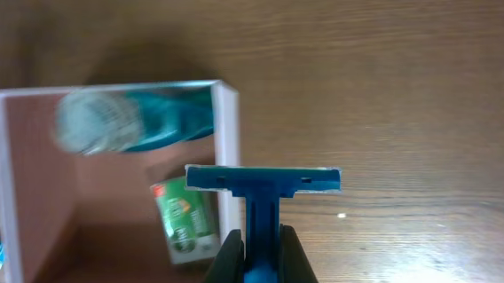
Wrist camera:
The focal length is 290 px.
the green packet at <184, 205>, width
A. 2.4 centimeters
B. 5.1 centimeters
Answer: B.
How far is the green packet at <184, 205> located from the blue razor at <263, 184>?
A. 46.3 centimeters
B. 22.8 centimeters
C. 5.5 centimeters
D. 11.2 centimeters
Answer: B.
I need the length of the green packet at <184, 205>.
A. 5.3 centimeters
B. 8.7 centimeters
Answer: B.
